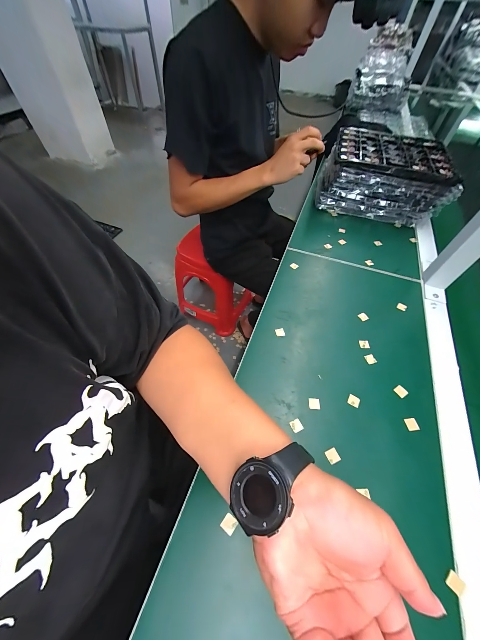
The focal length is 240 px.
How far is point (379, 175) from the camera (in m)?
0.595
